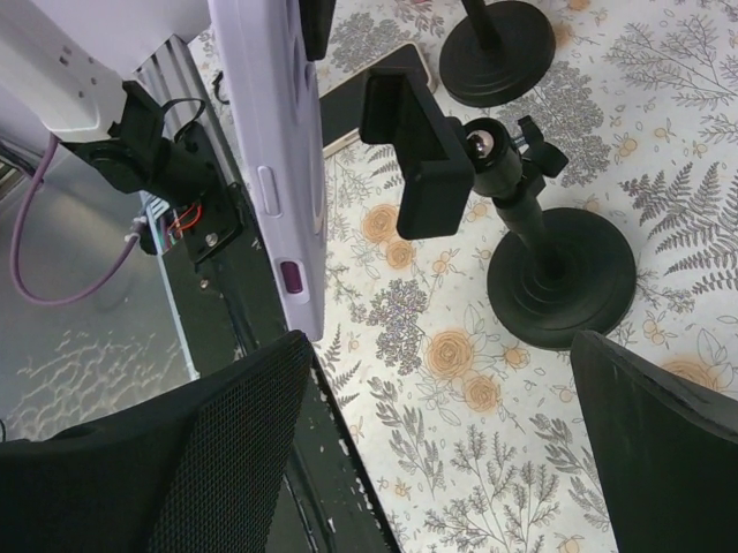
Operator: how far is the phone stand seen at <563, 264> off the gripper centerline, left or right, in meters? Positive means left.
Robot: -0.088
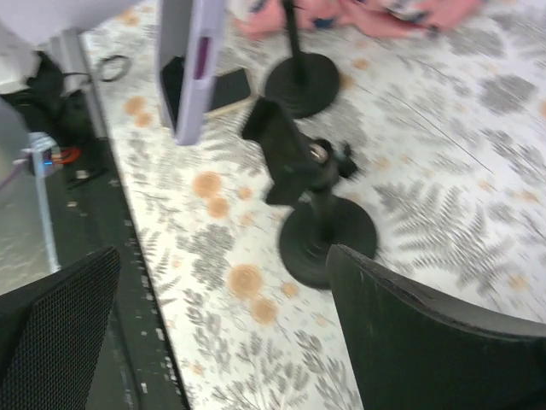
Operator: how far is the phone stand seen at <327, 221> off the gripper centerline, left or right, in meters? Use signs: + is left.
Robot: -0.104
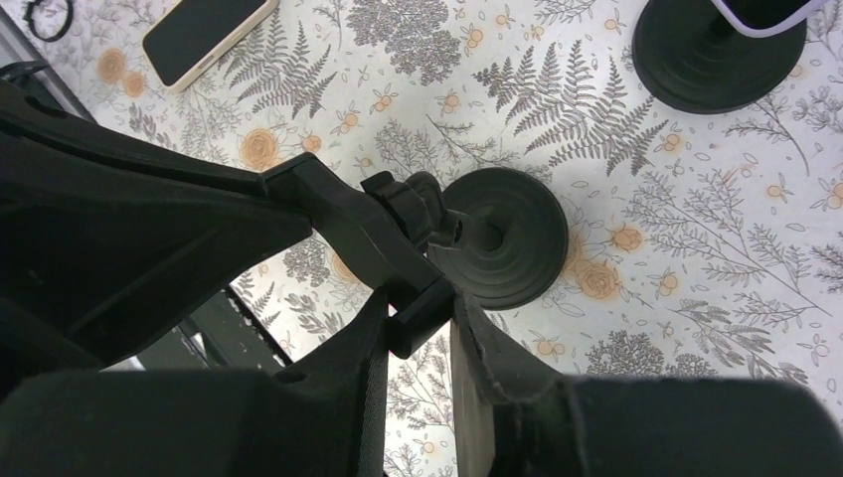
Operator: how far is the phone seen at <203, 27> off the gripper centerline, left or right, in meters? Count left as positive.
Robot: +0.222
